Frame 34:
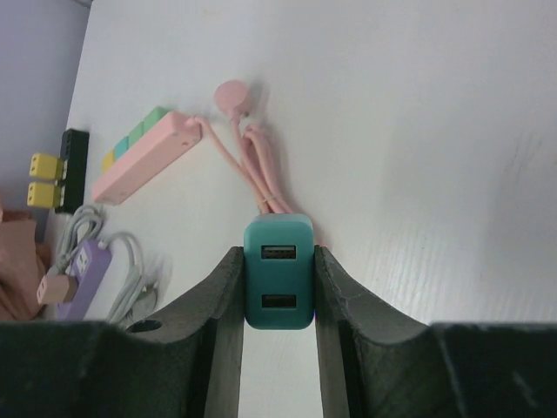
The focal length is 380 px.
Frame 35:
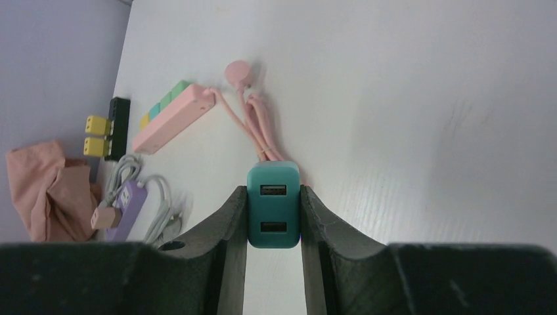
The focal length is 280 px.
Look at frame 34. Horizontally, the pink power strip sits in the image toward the left.
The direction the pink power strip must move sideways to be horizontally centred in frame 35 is right.
